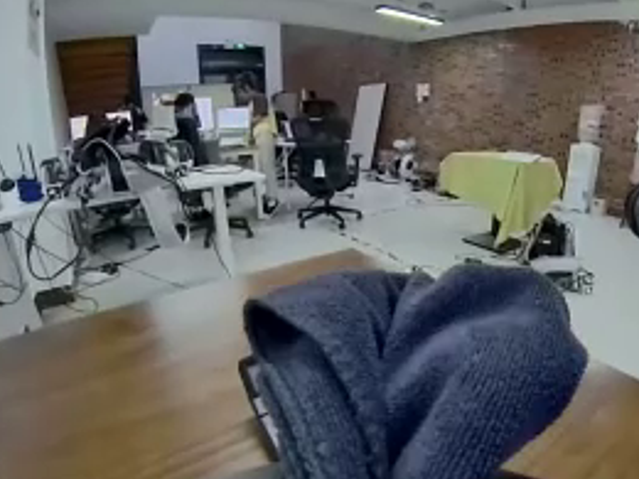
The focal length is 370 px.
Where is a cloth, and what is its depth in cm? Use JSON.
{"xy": [514, 187], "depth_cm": 240.3}
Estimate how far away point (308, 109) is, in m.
2.912
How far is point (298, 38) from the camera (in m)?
5.600
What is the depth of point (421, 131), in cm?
596.5
